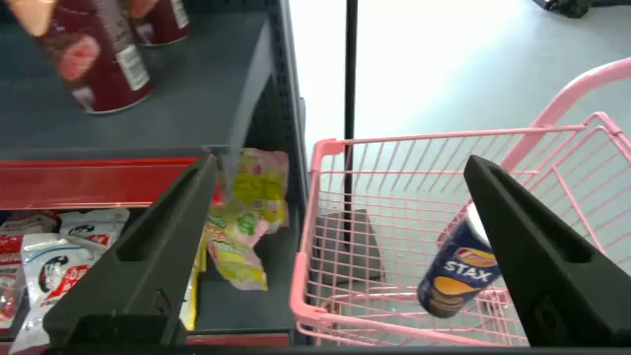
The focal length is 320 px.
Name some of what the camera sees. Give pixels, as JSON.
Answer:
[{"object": "yellow-green packet", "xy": [246, 213]}, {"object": "pink wire cart", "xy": [445, 148]}]

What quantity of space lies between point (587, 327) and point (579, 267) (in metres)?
0.014

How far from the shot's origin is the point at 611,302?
65 millimetres

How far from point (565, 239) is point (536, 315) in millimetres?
21

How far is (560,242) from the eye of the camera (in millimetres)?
83

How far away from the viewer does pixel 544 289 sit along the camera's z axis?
0.077 meters

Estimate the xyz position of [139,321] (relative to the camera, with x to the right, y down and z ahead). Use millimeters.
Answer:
(-33, 28, 62)

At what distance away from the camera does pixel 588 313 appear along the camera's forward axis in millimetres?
64

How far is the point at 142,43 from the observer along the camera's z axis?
0.364 metres

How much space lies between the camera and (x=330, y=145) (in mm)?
459

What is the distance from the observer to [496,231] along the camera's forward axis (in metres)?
0.100

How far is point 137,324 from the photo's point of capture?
0.202 feet

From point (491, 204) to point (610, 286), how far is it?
0.038 meters

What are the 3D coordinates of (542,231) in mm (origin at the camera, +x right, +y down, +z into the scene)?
(62, 15, 87)

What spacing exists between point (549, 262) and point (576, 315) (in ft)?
0.039

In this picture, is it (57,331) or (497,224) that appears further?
(497,224)
